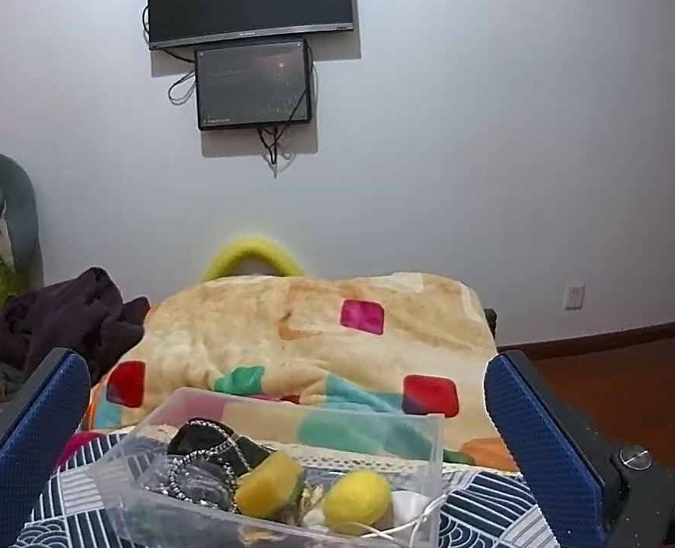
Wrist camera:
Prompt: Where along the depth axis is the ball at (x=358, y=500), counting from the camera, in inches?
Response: Around 11.0 inches

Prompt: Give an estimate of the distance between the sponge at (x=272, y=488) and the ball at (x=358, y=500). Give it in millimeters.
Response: Around 55 millimeters

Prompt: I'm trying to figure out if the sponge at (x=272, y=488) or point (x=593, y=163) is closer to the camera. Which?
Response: The sponge at (x=272, y=488)

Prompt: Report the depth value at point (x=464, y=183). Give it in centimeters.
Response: Around 164.4 centimeters

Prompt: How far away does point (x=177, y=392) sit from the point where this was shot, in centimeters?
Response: Around 43.8 centimeters

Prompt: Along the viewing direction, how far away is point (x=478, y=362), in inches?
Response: Around 31.8 inches

